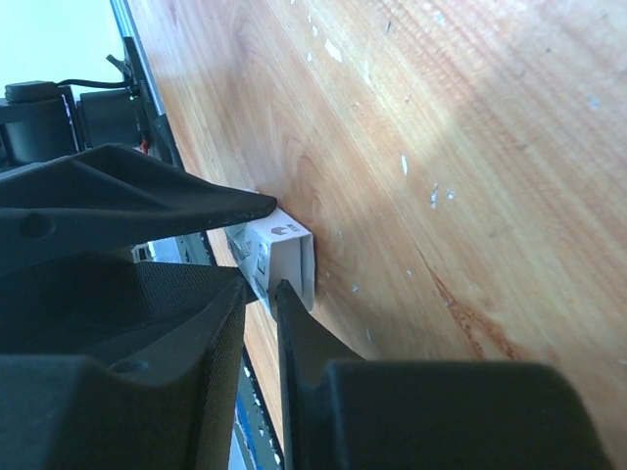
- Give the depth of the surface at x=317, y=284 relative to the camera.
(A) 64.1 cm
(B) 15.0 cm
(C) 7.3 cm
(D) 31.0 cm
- B
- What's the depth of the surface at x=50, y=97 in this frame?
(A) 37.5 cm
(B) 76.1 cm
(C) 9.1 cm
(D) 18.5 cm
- A
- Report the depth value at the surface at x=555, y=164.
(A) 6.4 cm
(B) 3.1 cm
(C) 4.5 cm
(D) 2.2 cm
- A
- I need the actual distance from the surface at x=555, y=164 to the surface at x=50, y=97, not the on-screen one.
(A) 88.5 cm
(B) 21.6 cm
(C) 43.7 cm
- C
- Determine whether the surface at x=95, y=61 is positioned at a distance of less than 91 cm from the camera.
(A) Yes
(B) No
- A
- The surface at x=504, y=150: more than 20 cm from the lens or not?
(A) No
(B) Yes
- A
